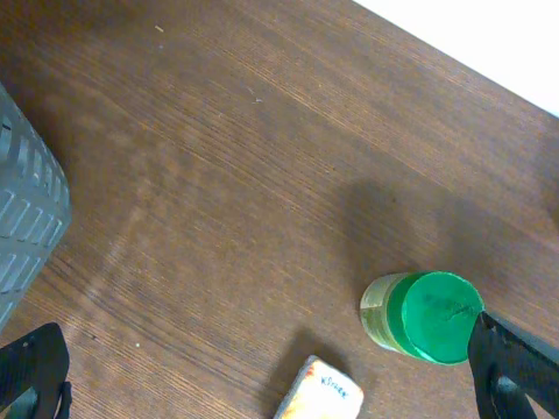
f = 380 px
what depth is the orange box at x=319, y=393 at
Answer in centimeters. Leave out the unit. 30.7
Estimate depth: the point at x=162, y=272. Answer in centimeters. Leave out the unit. 33.3
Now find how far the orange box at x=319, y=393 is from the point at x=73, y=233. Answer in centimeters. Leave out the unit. 25.2
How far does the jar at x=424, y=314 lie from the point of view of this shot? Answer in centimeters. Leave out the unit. 27.7
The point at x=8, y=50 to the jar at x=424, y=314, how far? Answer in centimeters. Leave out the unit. 44.4
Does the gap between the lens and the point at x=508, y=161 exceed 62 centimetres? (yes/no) No
